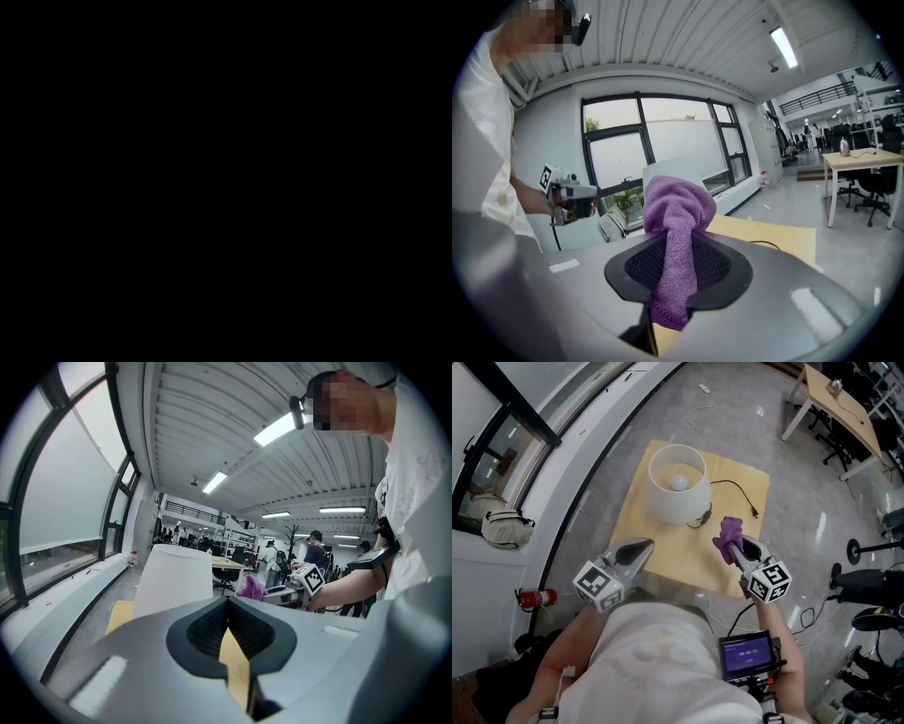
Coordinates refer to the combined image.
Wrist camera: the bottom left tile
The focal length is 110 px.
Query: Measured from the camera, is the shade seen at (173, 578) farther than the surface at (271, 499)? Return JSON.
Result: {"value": false}
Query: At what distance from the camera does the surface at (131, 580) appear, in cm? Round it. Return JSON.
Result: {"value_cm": 177}
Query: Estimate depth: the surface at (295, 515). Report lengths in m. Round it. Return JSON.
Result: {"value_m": 3.89}
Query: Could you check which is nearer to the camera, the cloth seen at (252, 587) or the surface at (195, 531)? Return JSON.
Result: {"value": "cloth seen at (252, 587)"}
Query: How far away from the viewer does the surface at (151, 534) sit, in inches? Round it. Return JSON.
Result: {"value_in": 107}
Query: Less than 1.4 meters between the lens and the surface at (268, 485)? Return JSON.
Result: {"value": false}
